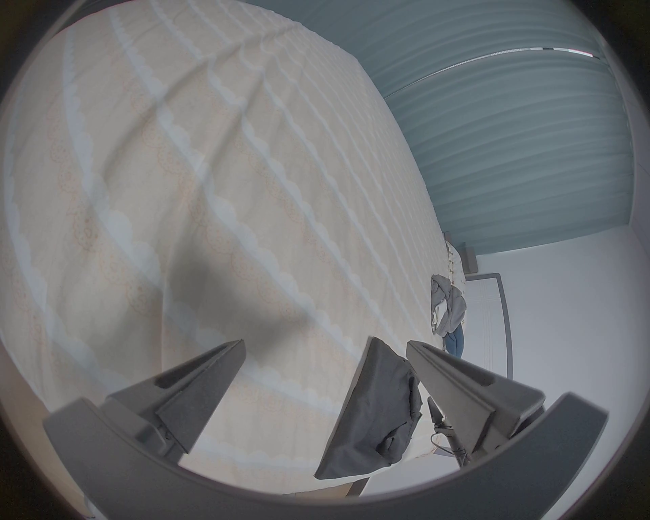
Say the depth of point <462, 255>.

1503mm

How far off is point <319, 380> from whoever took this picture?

166mm

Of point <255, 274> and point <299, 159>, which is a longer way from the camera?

point <299, 159>

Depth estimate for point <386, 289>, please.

305mm

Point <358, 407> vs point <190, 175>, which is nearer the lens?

point <190, 175>

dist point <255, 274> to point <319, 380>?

130mm

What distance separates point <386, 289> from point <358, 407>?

195mm

